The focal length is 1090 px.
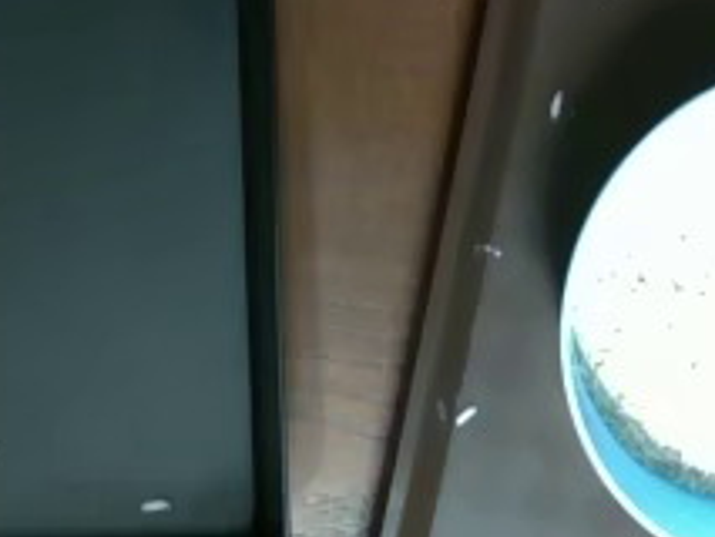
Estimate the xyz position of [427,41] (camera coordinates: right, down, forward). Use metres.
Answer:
(0.019, -0.058, 0.279)

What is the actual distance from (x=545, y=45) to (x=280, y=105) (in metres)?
0.069

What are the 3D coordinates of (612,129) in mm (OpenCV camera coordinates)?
(67, -36, 281)

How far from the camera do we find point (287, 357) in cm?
28.7

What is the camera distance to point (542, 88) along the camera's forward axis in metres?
0.280

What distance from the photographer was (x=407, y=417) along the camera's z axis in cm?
28.5

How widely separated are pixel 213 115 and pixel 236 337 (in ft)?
0.185

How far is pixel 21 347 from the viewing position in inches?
11.05

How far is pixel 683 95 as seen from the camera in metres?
0.281

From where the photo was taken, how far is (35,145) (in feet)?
0.905

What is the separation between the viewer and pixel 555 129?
281 millimetres

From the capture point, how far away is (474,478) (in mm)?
290

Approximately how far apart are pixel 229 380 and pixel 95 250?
0.154 feet

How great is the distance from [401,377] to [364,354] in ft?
0.038

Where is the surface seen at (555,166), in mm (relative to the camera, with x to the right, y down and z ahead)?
(52, -27, 282)

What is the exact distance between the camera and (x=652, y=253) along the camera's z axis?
0.899 feet

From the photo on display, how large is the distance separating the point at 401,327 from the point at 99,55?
10.2 centimetres

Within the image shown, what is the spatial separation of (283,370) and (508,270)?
64mm
